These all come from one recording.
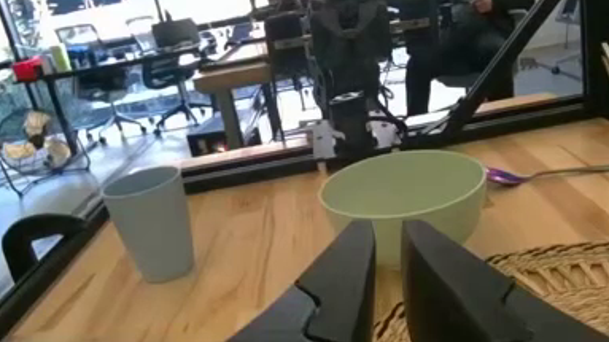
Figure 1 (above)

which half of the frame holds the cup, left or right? Left
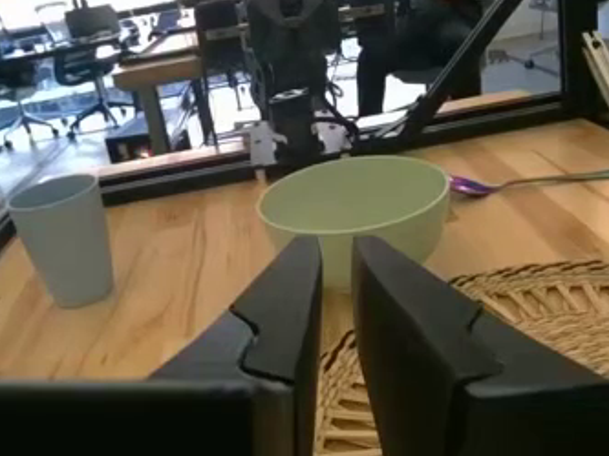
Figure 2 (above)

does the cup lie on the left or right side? Left
